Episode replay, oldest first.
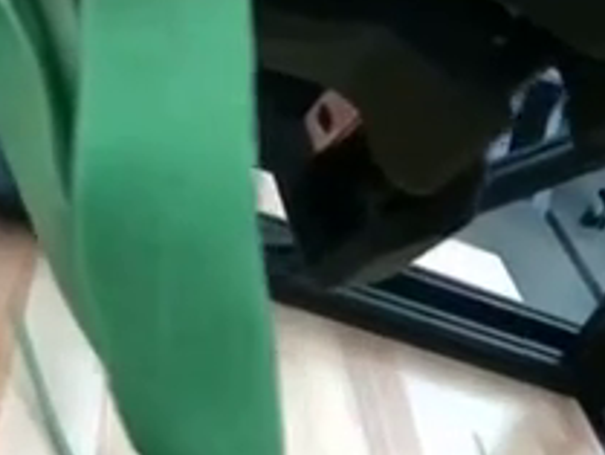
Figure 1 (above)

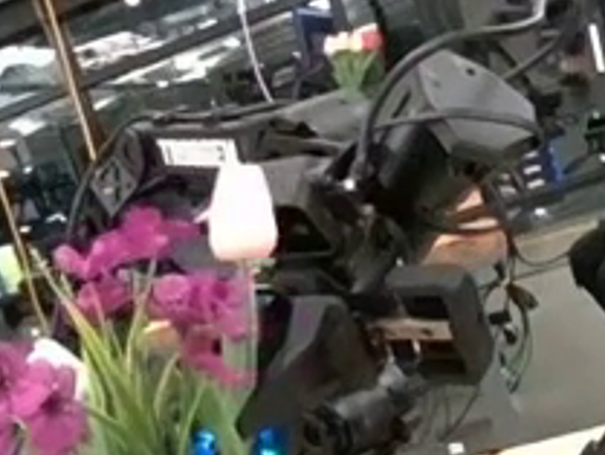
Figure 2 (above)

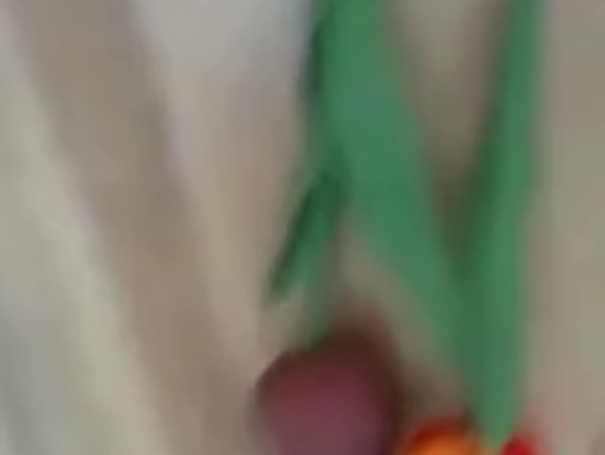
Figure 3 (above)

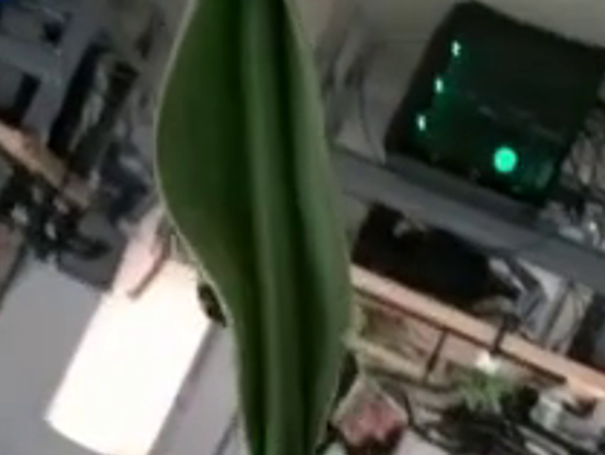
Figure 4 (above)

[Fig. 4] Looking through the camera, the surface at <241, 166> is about 10.5 cm away.
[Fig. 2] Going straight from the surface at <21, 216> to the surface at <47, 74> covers 70.2 cm.
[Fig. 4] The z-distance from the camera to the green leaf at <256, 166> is 10.4 cm.
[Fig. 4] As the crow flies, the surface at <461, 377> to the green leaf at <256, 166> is 292.2 cm.
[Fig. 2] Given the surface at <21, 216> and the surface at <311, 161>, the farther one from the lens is the surface at <21, 216>.
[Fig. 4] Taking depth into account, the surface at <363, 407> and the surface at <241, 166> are 329.0 cm apart.
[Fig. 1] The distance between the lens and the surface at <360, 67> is 13.1 cm.
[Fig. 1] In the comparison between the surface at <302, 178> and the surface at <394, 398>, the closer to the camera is the surface at <302, 178>.
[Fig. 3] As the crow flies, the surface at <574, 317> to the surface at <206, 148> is 10.4 cm.
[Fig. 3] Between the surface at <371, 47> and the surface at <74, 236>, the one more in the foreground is the surface at <371, 47>.
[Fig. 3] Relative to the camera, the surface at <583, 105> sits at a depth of 22.7 cm.
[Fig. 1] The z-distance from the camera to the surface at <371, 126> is 14.2 cm.
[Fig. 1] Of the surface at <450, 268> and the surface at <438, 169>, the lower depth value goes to the surface at <438, 169>.
